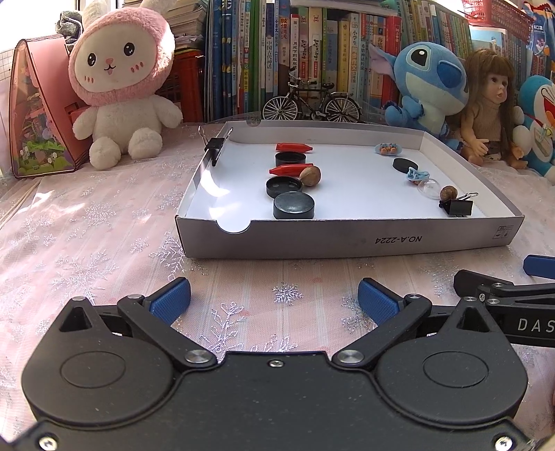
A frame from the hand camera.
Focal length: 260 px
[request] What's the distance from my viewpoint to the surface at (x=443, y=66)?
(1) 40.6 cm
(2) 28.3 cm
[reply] (2)
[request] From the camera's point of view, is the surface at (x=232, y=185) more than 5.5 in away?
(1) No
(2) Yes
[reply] (2)
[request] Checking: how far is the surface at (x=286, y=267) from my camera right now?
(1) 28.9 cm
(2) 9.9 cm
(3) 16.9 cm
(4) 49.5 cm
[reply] (3)
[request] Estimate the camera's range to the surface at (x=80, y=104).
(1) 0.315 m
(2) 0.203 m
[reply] (1)
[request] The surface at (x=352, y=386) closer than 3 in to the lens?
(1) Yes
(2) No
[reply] (1)
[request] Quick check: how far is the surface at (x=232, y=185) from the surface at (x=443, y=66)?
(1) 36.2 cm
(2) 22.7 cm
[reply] (1)
